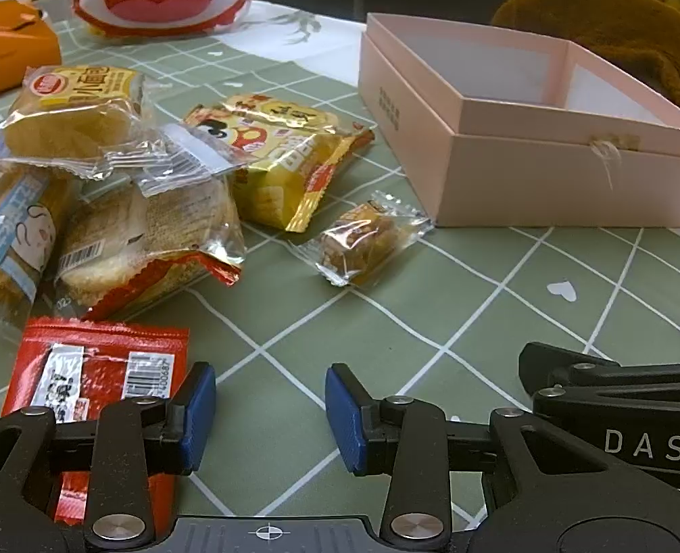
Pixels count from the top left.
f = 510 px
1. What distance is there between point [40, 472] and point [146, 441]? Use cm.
2.5 centimetres
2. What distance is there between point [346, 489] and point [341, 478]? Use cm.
0.4 centimetres
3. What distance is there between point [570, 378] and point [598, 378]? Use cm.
1.2 centimetres
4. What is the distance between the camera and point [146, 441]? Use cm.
It's 9.3 centimetres away.
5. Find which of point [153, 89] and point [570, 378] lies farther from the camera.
Point [153, 89] is the more distant one.
